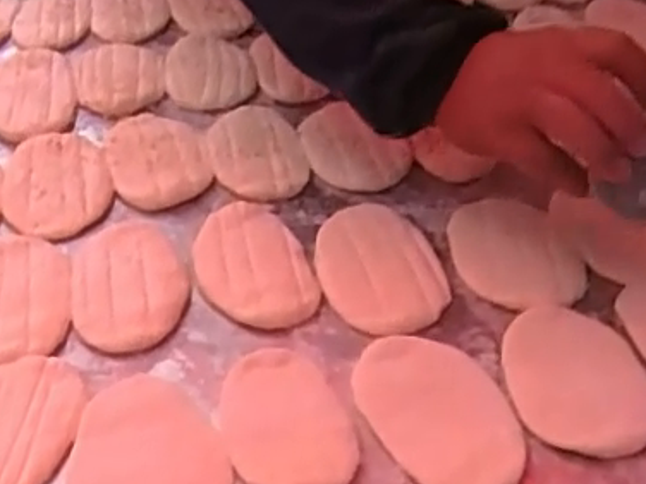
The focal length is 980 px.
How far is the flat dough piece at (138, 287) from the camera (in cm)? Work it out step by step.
Edges: (129, 219), (129, 354)
Physical span: about 9.3 cm
Span in the image = 354 - 219 = 135 px
Distance = focal length * physical span / span in the image = 980 * 9.3 / 135 = 67.5 cm
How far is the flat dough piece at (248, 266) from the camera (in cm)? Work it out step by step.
Edges: (193, 273), (313, 273)
Physical span: about 8.5 cm
Span in the image = 313 - 193 = 120 px
Distance = focal length * physical span / span in the image = 980 * 8.5 / 120 = 69.4 cm
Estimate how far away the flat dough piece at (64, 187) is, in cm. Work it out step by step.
Edges: (0, 188), (114, 188)
Physical span: about 8.9 cm
Span in the image = 114 - 0 = 114 px
Distance = focal length * physical span / span in the image = 980 * 8.9 / 114 = 76.5 cm
